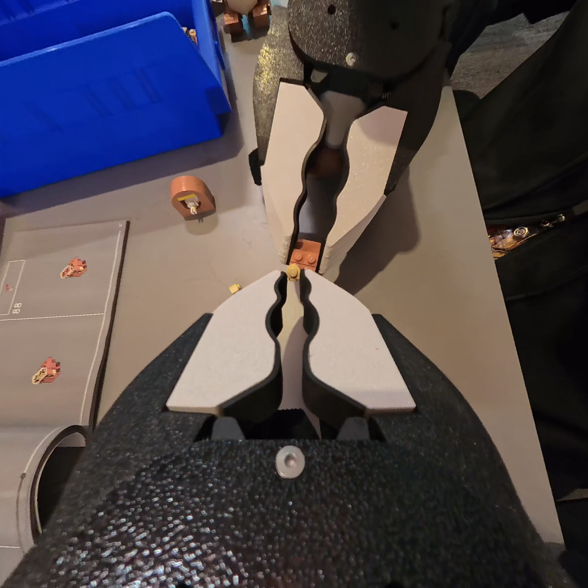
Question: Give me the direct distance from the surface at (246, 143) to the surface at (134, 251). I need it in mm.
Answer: 157

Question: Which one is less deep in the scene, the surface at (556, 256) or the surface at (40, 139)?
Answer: surface at (556, 256)

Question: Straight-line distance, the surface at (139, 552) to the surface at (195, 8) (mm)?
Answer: 393

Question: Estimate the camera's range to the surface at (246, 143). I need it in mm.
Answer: 257

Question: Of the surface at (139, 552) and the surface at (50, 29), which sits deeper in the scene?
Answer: surface at (50, 29)

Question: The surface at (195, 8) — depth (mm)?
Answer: 246

